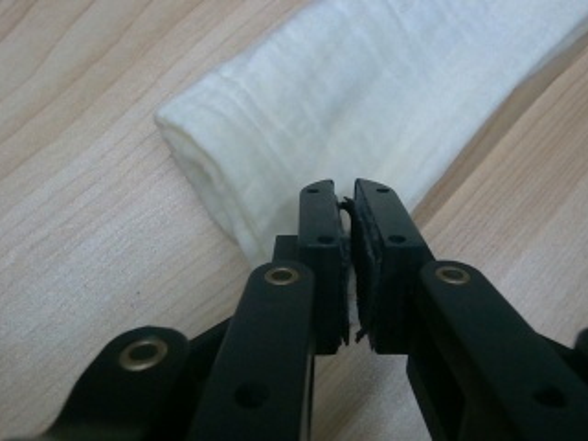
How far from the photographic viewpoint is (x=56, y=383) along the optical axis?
4.12 inches

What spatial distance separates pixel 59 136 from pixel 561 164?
0.529ft

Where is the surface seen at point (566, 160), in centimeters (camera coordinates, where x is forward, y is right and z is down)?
(12.8, 9.2, -2.0)

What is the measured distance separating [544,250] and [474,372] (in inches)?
3.34

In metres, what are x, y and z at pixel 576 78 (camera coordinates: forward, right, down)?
(0.139, 0.103, -0.052)

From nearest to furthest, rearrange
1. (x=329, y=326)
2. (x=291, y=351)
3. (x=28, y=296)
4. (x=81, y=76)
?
(x=291, y=351)
(x=329, y=326)
(x=28, y=296)
(x=81, y=76)

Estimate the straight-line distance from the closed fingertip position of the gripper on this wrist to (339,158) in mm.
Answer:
20

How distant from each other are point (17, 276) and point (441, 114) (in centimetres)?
13.7

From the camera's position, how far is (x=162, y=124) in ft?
0.410

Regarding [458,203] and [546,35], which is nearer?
[458,203]

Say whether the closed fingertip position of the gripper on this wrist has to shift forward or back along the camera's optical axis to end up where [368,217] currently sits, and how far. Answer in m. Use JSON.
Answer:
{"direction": "back", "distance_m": 0.021}

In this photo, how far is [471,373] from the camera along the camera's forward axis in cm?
5.4

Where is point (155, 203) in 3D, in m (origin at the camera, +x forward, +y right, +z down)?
(0.120, -0.041, -0.005)

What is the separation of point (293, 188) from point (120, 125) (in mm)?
61

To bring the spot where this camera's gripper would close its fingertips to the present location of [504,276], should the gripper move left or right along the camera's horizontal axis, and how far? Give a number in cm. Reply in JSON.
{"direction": "right", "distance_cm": 4.7}

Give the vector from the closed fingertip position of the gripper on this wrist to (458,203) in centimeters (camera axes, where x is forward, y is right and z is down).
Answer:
(1.1, 3.5, -0.8)

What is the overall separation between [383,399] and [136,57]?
0.431ft

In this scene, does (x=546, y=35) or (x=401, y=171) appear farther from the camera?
(x=546, y=35)

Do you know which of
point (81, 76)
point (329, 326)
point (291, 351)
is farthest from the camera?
point (81, 76)

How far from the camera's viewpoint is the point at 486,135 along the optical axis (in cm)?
13.0

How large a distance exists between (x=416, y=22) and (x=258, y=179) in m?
0.089

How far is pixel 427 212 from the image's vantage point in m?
0.121

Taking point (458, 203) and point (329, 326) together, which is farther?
point (458, 203)

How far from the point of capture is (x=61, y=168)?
4.85 inches

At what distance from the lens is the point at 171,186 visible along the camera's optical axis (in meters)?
0.122

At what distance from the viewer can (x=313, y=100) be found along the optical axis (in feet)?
0.389

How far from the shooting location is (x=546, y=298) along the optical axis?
0.113 m
